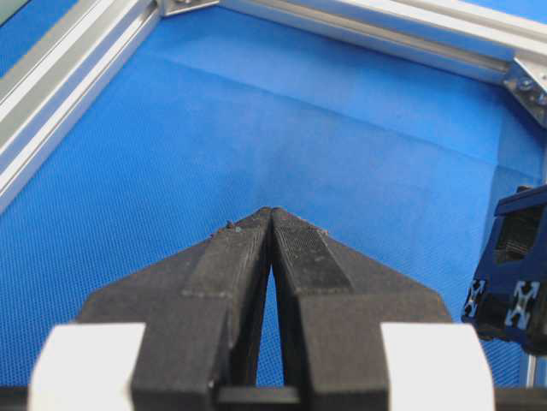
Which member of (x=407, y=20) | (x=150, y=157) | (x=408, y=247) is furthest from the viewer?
(x=407, y=20)

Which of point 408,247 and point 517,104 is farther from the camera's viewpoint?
point 517,104

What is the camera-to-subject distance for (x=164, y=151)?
0.275 m

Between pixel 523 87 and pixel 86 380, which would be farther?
pixel 523 87

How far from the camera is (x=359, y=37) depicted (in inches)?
12.75

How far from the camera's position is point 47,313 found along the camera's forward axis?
222 mm

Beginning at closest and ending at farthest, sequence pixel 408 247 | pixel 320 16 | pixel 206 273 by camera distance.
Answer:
1. pixel 206 273
2. pixel 408 247
3. pixel 320 16

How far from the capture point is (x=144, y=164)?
26.9 centimetres

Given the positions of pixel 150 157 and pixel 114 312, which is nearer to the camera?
pixel 114 312

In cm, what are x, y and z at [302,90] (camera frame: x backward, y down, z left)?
(-30.5, -6.2, -2.2)

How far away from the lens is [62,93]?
273 mm

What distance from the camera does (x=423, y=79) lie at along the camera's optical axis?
315mm

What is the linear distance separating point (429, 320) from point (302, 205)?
191mm

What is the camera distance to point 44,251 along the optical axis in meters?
0.239

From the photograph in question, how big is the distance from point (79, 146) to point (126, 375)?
0.760ft

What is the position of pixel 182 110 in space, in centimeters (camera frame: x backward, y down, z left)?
(-29.2, -4.9, 4.4)

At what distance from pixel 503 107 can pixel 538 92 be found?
2.6 centimetres

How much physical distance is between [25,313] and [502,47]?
267 millimetres

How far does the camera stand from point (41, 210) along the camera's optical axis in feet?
0.822

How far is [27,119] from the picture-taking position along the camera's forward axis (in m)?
0.255

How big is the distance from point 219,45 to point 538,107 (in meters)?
0.181

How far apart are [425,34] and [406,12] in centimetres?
1.7

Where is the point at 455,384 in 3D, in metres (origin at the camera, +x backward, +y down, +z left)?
(-0.060, 0.020, -0.021)
